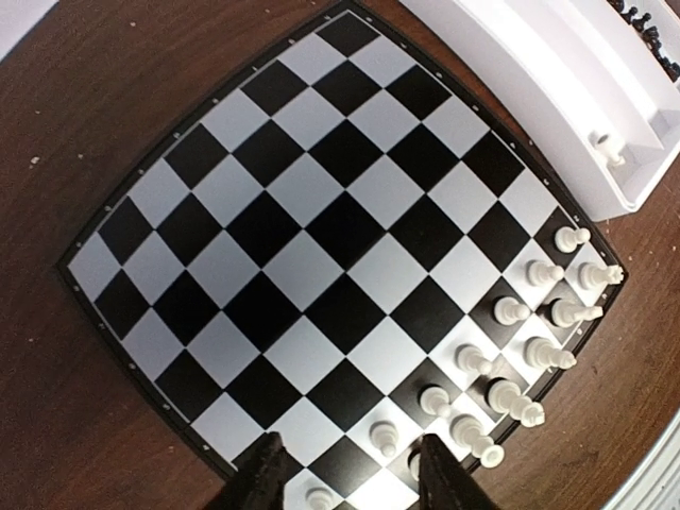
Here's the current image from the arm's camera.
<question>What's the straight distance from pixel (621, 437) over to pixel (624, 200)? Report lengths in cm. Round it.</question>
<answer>18 cm</answer>
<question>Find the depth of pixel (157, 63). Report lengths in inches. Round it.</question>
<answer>8 in</answer>
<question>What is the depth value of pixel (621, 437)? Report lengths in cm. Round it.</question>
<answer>21 cm</answer>
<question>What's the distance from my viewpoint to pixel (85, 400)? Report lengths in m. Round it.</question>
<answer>0.19 m</answer>
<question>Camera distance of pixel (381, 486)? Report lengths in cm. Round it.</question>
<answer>18 cm</answer>
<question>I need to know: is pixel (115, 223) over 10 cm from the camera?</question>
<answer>Yes</answer>
